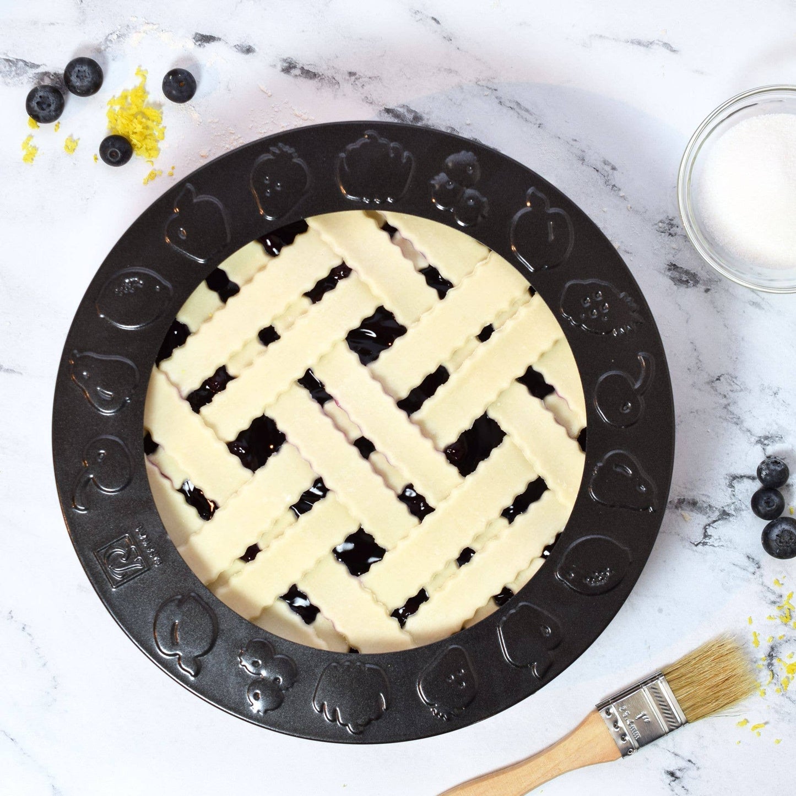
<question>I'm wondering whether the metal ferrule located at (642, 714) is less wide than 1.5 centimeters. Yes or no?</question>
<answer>No</answer>
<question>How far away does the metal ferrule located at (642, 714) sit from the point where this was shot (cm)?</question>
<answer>That's 48.4 centimeters.</answer>
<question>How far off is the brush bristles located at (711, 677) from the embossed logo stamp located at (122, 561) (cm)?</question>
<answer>About 27.8 centimeters apart.</answer>
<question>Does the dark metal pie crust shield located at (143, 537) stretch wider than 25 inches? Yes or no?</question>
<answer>No</answer>
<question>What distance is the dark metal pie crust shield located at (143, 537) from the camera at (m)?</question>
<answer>It's roughly 0.441 meters from the lens.</answer>
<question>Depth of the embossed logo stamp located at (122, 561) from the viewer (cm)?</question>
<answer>Looks like 44.1 centimeters.</answer>
